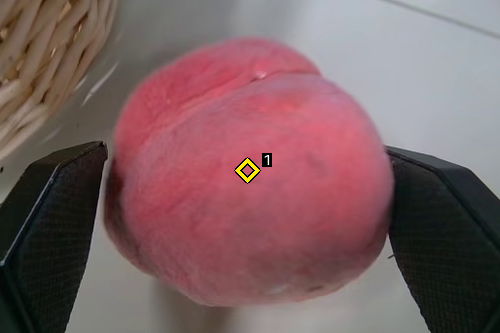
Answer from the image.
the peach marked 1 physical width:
2.5 inches
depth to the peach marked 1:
2.8 inches
